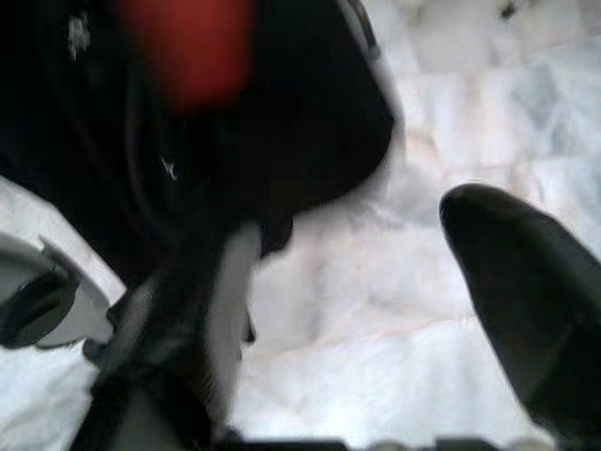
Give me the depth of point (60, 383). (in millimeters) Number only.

652

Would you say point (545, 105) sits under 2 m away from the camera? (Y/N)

Y

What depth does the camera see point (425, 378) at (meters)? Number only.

0.724

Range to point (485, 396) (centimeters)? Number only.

71.3

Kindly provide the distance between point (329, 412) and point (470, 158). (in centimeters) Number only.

66.3

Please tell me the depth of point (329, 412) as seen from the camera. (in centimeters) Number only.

68.6

